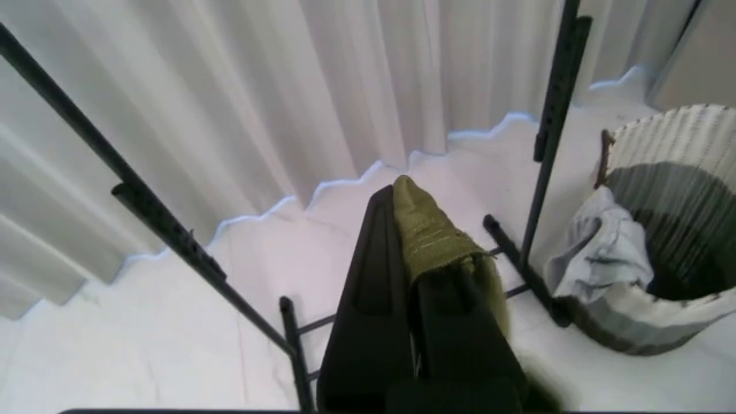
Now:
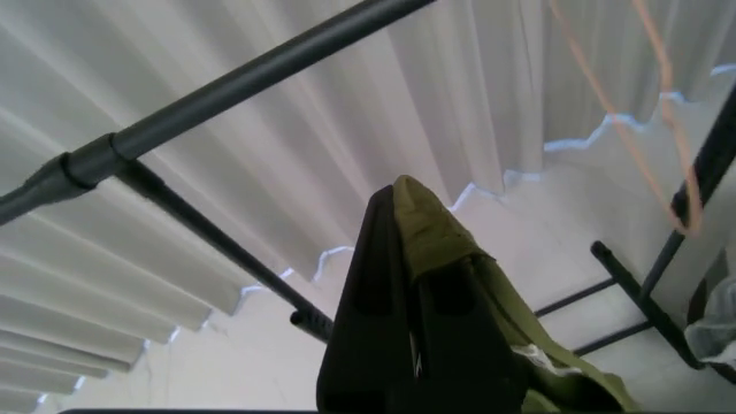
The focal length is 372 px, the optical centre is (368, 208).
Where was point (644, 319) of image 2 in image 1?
[523, 282]
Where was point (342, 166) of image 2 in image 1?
[242, 118]
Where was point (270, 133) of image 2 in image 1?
[162, 64]
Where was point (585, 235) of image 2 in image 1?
[478, 209]
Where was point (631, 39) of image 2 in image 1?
[522, 34]
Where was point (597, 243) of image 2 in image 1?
[488, 216]
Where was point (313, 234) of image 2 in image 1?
[211, 197]
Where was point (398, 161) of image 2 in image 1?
[306, 125]
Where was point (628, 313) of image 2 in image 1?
[510, 277]
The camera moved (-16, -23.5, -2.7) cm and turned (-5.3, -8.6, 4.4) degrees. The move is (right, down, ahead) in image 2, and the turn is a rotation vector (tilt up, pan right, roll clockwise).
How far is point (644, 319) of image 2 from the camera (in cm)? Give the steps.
Match in image 1: (523, 282)
Lens distortion: small
Without the rotation = (523, 282) rotated by (5.3, 8.6, -4.4) degrees = (595, 236)
Shift in y = 236 - 319 = -83 px
Pixels from centre = 236 - 208 = 28 px
Depth = (focal length × move down - pixels from centre × move ahead) / shift = (372 × (-23.5) - 28 × (-2.7)) / (-83) = (-8742 - (-75.6)) / (-83) = -8666.4 / (-83) = 104.4 cm
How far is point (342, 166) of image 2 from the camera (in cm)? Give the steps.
Match in image 1: (242, 118)
Lens distortion: small
Without the rotation = (242, 118) rotated by (5.3, 8.6, -4.4) degrees = (292, 93)
Shift in y = 93 - 166 = -73 px
Pixels from centre = 93 - 208 = -115 px
Depth = (focal length × move down - pixels from centre × move ahead) / shift = (372 × (-23.5) - (-115) × (-2.7)) / (-73) = (-8742 - 310.5) / (-73) = -9052.5 / (-73) = 124.0 cm
